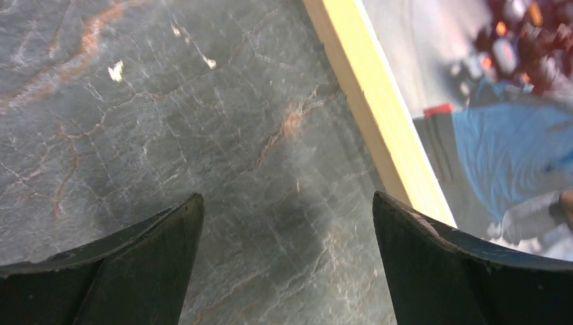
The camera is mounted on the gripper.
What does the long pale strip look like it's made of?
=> It looks like light-coloured wood, though it could be another material with a similar finish.
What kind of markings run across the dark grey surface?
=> It has thin, pale, branching veins with a few rusty brown streaks.
what is distance between pixel (436, 268) and the rail @ (378, 108)
=> 10.9 centimeters
Guess how far the rail @ (378, 108) is from the lens.
=> 17.2 centimeters
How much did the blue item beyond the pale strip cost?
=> I can't tell its price from the photo.
